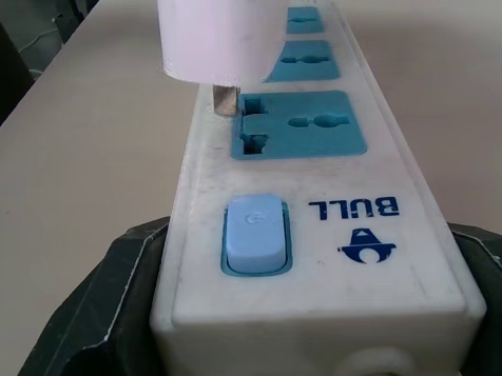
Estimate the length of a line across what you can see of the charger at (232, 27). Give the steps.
True span ≈ 2.5 cm
Edges: (159, 27), (285, 27)
Span in pixels = 285 - 159 = 126 px
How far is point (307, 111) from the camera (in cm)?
11.1
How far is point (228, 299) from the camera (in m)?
0.067
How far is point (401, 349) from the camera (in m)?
0.069
